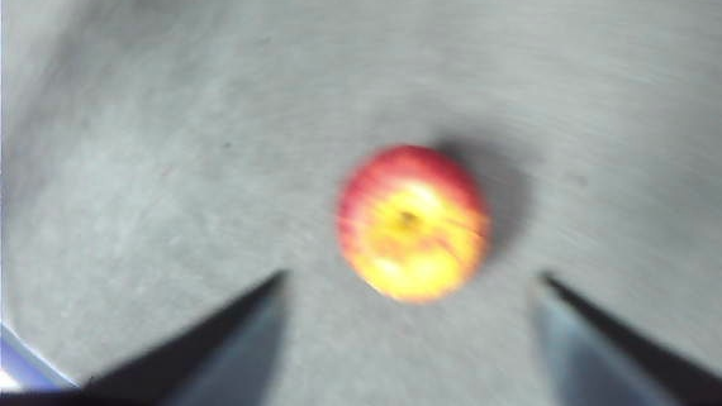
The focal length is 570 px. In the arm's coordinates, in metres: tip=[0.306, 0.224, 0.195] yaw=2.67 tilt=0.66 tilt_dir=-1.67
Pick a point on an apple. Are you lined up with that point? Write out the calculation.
Apple: at (413, 223)
Spot straight below the gripper: (506, 302)
Gap right in the picture ≈ -0.037 m
Gap up in the picture ≈ 0.036 m
Picture right, in the arm's axes = (cos(yaw), sin(yaw)) = (cos(2.67), sin(2.67)) = (-0.891, 0.454)
Picture up, in the arm's axes = (-sin(yaw), cos(yaw)) = (-0.454, -0.891)
Move = gap right × picture right + gap up × picture up = -0.037 × (-0.891, 0.454) + 0.036 × (-0.454, -0.891) = (0.017, -0.049) m
New position = tip + move = (0.306, 0.224) + (0.017, -0.049) = (0.323, 0.175) m
Distance to move = √(0.017² + (-0.049)²) = 0.052 m
Lined up (within 0.02 m)? 0.052 ≥ 0.02, so no
